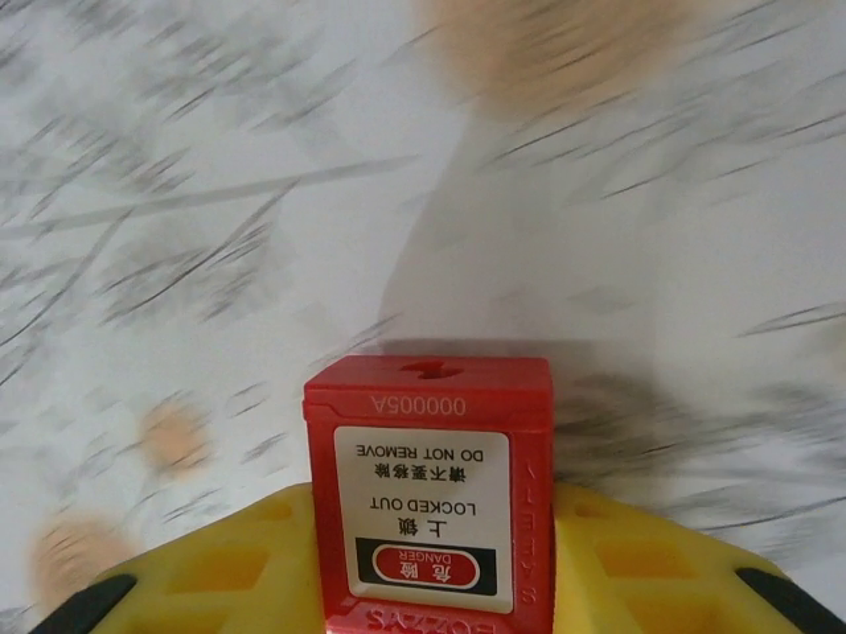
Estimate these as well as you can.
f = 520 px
### Give me the in-plane correction for aiming the gripper at the white sticker. Reply in plain English.
0.2 cm left and 1.3 cm up.

### I need to point straight at the red padlock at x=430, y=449. How much left/right, how much up/down? Reply in plain English.
Correction is 0.1 cm left and 2.0 cm up.

### How far does the camera sit from the red padlock? Reply in plain English.
It's 7.8 cm away.

